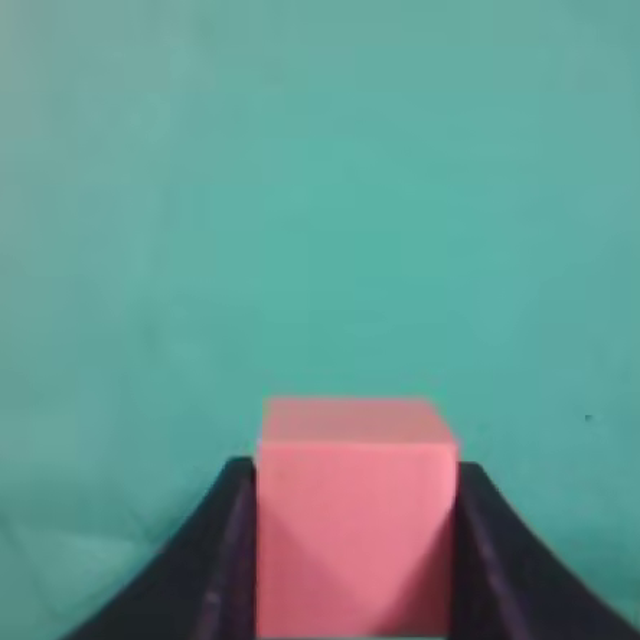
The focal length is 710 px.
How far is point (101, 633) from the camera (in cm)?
7.2
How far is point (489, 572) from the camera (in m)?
0.085
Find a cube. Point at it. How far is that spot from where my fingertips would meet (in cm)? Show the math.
Where the fingertips would meet: at (350, 468), depth ≈ 12.1 cm
Cube: at (356, 483), depth ≈ 10.5 cm
Ahead = object depth - fingertip depth = 10.5 - 12.1 = -1.6 cm
Right of the fingertips ≈ 0.1 cm
Down from the fingertips ≈ -0.1 cm
Total distance = sqrt(ahead^2 + right^2 + down^2) = sqrt((-1.6)^2 + 0.1^2 + (-0.1)^2) = 1.6 cm
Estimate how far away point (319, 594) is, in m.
0.105
